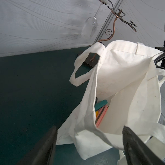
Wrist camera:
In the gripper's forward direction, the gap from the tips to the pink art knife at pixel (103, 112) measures 0.204 meters.
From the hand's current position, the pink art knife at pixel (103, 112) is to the right.
